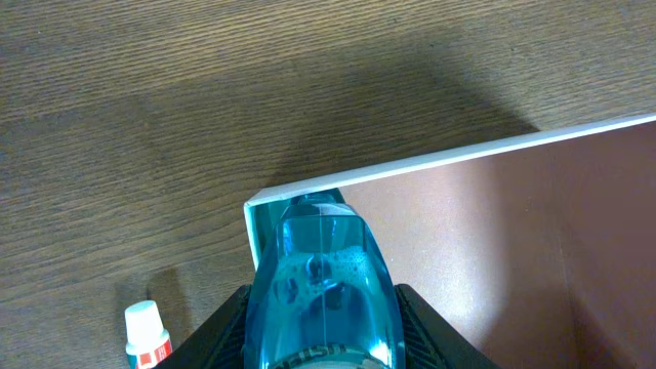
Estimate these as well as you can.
Q: Guess how far the spot at <136, 181> is from the lens. Give it in centimeters.
A: 19.8
Q: Tell me the distance from the viewpoint to the spot at <341, 170>. Give it in centimeters.
A: 21.1
Q: Let me know whether the spot at <333, 67> is farther from the camera than 9 centimeters. Answer yes or no.
A: yes
Q: Depth check: which is nearer the camera, the spot at <612, 62> or the spot at <136, 211>?
A: spot at <136, 211>
Q: The spot at <244, 162> is how far from the spot at <345, 190>, in centimeters?
A: 6.5
Q: How far is the spot at <345, 190> from me, looking through this camera, in centimeters?
A: 21.2
